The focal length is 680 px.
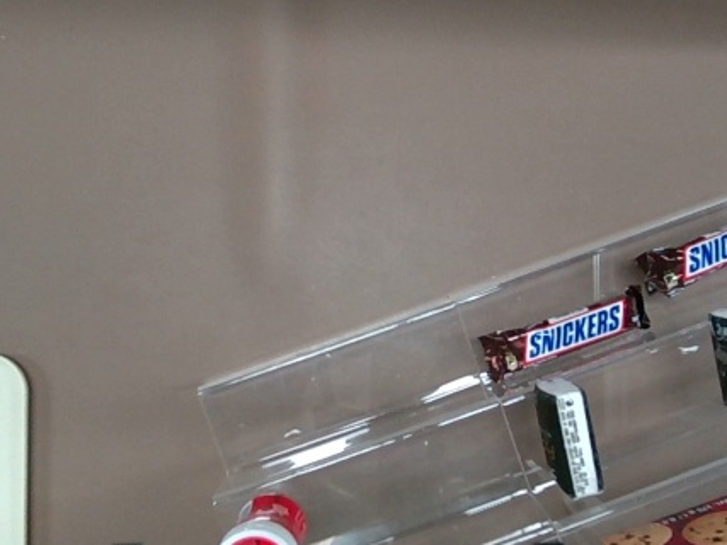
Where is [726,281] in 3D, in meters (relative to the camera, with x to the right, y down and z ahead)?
(0.314, 0.008, 0.577)

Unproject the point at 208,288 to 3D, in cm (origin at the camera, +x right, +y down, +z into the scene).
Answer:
(-13.3, 1.4, 58.8)

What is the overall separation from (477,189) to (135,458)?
37.8 centimetres

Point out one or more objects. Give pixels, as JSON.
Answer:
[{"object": "clear acrylic display stand", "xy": [395, 426]}]

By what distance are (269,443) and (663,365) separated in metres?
0.350

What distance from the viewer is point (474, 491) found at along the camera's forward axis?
0.576 metres

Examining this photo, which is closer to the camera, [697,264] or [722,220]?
[697,264]

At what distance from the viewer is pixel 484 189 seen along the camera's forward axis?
59.4cm

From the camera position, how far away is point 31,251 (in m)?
0.588

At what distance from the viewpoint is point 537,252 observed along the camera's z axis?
592 millimetres

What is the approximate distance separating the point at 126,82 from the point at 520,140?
340 millimetres

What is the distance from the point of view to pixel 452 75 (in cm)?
60.0

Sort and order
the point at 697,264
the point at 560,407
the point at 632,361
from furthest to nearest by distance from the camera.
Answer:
the point at 632,361 > the point at 697,264 > the point at 560,407

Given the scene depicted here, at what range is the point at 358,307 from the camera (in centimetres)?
58.6

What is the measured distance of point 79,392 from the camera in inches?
23.07

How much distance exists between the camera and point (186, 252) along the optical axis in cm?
58.8

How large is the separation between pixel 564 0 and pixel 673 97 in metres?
0.129

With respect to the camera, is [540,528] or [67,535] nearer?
[540,528]
